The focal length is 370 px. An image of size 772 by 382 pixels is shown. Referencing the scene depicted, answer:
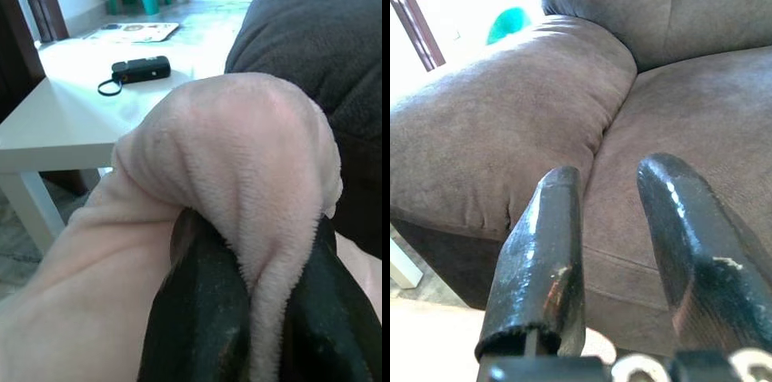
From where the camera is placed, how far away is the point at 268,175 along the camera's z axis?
0.063 meters

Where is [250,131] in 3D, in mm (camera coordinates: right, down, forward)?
(11, -11, 66)

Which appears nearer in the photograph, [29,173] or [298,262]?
[298,262]

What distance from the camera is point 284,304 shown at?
5.8 cm

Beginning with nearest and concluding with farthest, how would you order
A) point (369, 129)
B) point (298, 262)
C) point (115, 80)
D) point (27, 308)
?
point (298, 262)
point (27, 308)
point (369, 129)
point (115, 80)

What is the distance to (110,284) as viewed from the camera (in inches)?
4.49

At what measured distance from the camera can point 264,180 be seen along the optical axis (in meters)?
0.063

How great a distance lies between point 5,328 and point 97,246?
0.116ft

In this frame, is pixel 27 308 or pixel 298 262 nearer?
pixel 298 262

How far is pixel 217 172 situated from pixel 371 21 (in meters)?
0.230

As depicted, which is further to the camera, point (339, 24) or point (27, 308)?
point (339, 24)

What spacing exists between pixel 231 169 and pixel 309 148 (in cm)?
1.5

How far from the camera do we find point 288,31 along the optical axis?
25.3cm

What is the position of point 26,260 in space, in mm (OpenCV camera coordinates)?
(-396, 168, 920)

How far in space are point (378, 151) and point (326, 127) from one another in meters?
0.187

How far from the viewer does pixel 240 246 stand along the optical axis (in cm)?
6.3

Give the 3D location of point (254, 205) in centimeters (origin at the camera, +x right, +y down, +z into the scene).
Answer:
(1.1, 0.2, 6.3)

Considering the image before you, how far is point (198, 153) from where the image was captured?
6.9 centimetres

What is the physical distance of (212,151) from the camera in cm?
6.7

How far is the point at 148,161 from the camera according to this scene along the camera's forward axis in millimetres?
88

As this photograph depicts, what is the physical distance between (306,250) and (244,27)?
29.1 cm

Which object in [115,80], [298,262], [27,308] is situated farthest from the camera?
[115,80]

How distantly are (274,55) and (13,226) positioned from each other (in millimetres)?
951
